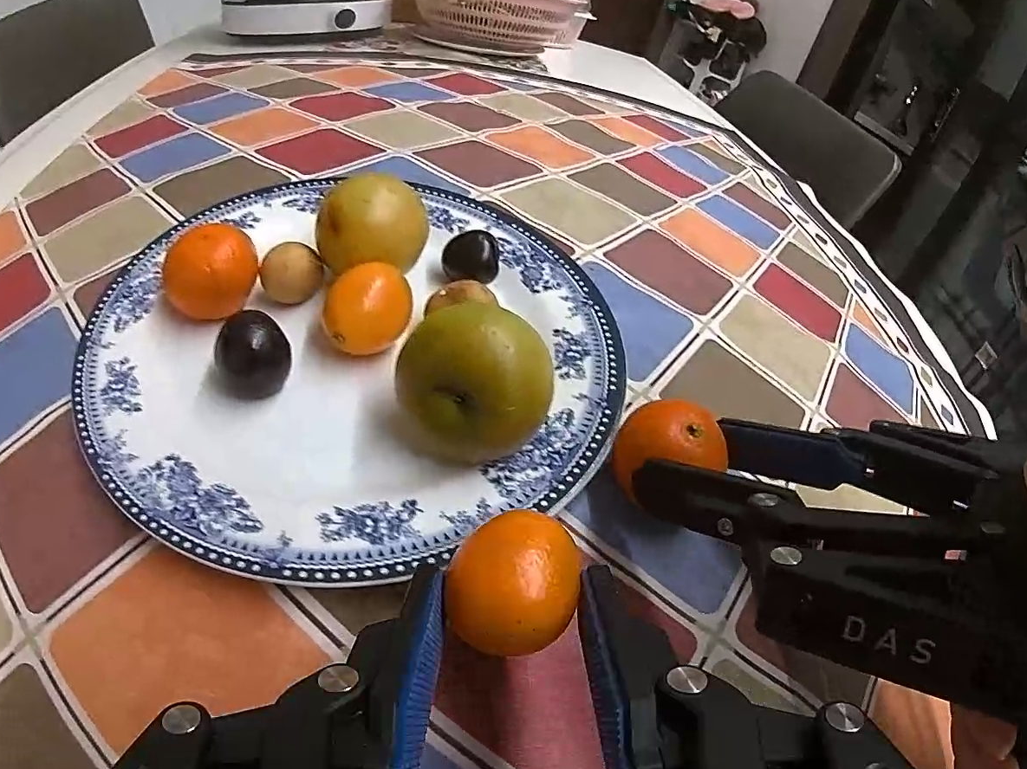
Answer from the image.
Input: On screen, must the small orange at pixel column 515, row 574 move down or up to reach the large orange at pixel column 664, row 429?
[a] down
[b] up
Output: b
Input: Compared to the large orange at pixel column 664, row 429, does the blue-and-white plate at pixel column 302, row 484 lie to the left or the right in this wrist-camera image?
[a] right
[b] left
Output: b
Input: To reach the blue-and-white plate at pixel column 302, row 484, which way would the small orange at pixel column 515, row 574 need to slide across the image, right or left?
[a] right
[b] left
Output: b
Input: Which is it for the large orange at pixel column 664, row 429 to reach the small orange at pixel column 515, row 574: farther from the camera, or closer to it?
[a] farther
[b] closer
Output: b
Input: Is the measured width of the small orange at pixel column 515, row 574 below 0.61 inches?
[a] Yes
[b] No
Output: b
